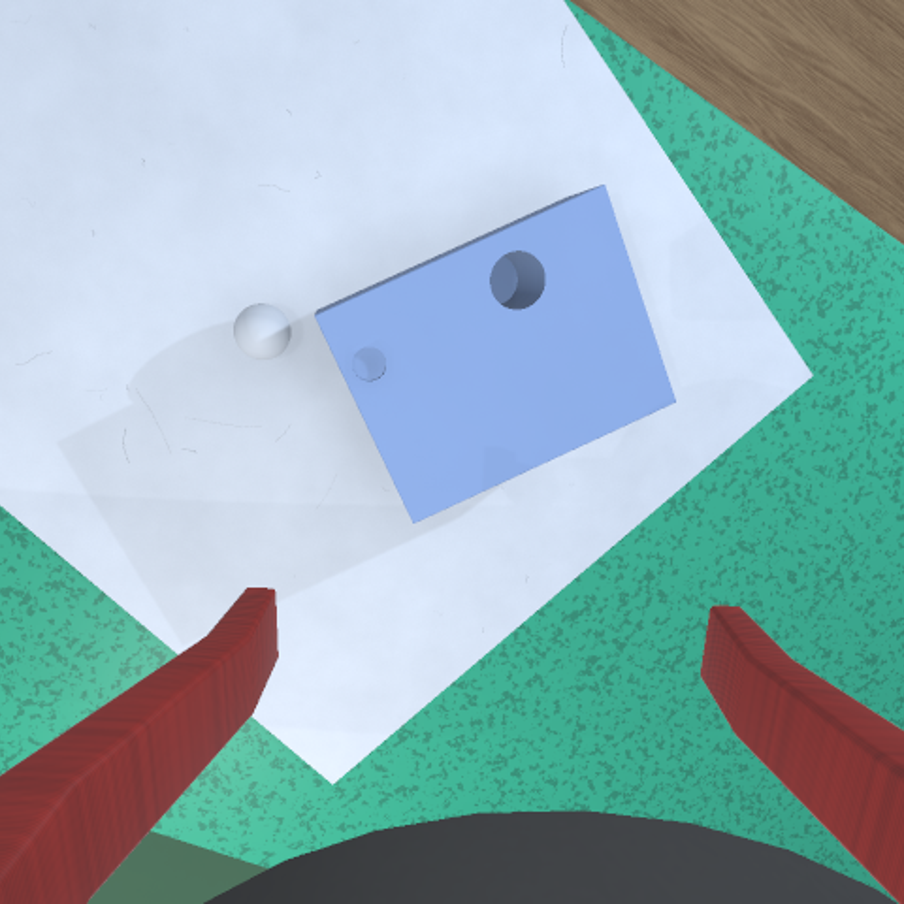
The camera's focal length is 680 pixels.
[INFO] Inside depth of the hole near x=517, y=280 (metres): 0.053 metres
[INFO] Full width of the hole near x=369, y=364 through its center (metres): 0.017 metres
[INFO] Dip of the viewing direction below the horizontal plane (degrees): 73°
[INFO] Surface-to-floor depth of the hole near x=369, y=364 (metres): 0.004 metres
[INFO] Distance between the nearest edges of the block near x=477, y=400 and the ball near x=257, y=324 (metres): 0.016 metres
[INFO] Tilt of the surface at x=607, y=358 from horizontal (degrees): 0°
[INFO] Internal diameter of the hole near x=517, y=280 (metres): 0.028 metres
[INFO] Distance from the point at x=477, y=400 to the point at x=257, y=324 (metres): 0.119 metres
